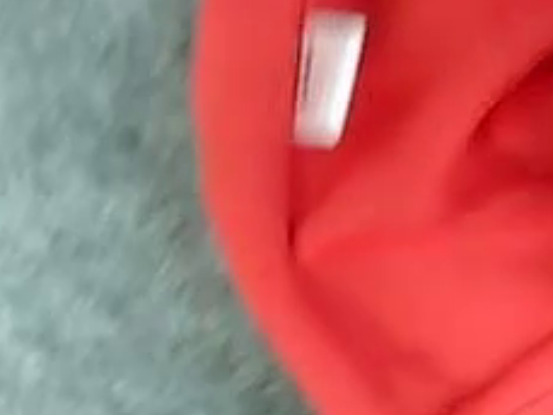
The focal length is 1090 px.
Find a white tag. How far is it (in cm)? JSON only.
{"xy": [336, 32], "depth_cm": 15.7}
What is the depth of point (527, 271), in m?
0.160
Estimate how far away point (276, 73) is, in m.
0.157
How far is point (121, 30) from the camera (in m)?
0.174
